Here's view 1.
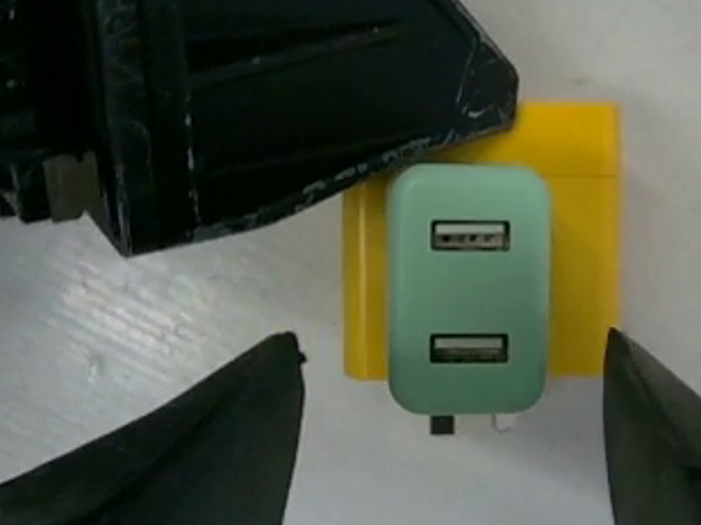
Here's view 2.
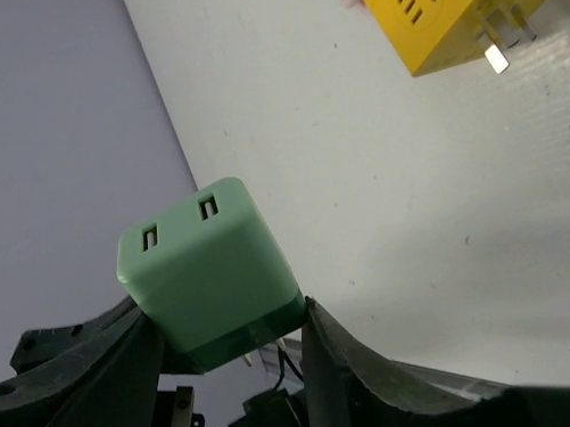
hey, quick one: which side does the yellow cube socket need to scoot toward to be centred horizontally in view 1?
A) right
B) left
B)
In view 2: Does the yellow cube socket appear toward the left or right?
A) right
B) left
A)
